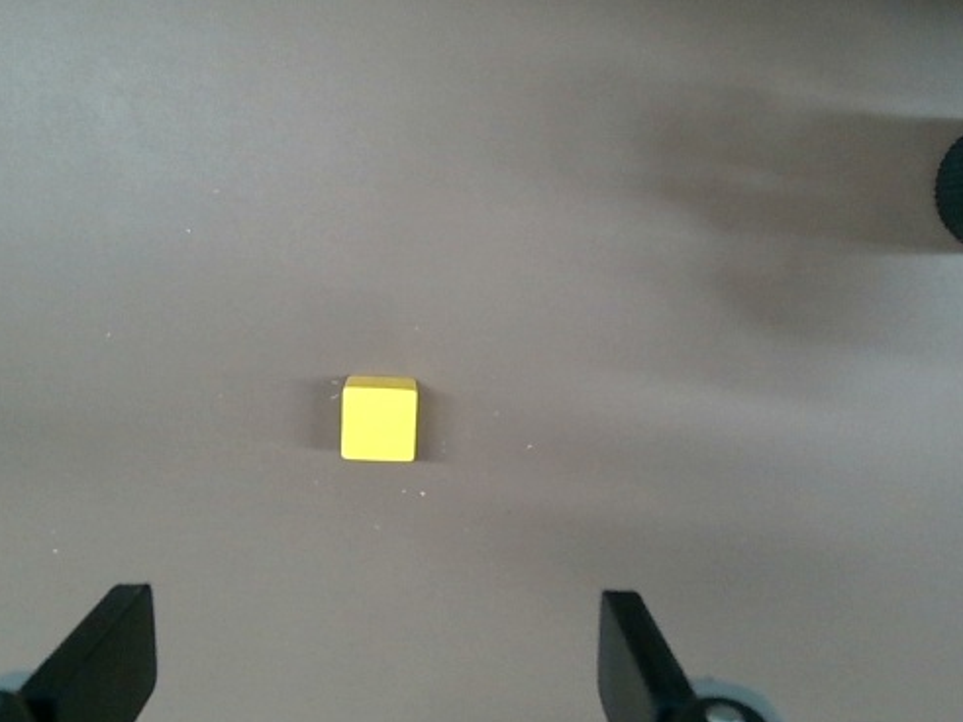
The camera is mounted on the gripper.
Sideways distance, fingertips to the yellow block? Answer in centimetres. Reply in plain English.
2.3 centimetres to the left to line up with the yellow block.
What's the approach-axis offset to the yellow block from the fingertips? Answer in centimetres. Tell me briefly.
About 34.3 centimetres, forward only.
